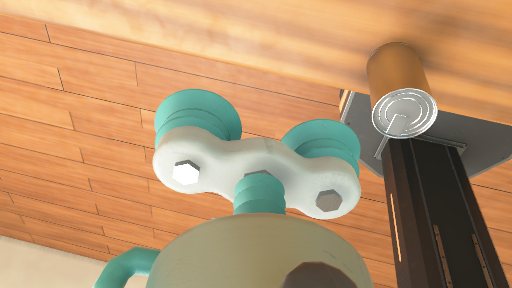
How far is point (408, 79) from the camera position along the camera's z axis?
0.319 m

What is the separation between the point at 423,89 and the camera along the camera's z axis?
1.015 feet

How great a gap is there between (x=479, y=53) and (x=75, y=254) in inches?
116.90

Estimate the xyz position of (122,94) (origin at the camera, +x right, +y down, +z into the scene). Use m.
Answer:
(-0.599, -0.222, 1.547)

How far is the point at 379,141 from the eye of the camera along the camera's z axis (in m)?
1.136

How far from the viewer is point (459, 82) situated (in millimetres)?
396

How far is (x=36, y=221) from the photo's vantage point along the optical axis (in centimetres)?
244.8

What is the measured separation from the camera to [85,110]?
165.4cm

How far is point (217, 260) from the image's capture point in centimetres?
6.0

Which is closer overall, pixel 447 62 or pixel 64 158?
pixel 447 62

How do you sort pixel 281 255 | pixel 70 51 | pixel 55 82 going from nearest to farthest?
1. pixel 281 255
2. pixel 70 51
3. pixel 55 82

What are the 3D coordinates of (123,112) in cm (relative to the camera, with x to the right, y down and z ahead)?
(-62.1, -14.8, 161.6)

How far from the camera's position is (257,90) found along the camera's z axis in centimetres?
139.9

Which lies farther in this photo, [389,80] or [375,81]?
[375,81]

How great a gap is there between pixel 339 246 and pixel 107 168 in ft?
6.648

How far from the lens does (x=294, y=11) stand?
38.0 cm

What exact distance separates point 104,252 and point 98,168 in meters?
0.950

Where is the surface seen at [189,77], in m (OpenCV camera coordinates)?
(-0.274, -0.274, 1.421)

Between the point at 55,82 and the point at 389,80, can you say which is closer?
the point at 389,80

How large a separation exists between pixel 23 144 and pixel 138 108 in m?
0.837

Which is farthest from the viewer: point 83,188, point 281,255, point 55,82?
point 83,188

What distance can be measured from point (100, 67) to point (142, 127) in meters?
0.330

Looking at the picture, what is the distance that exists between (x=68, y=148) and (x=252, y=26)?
178.3 cm
